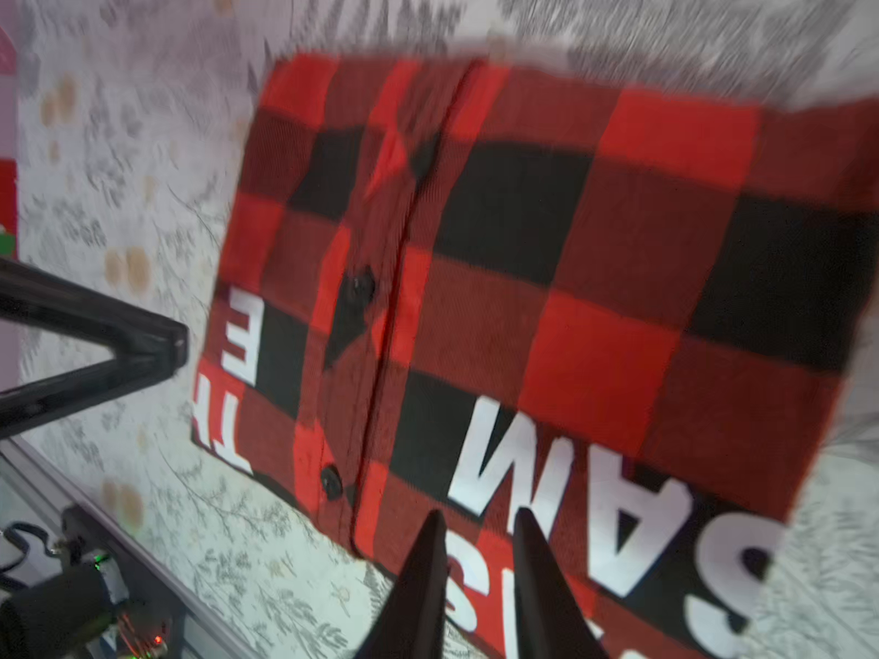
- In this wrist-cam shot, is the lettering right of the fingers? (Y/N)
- Y
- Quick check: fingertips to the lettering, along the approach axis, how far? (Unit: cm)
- Roughly 3.8 cm.
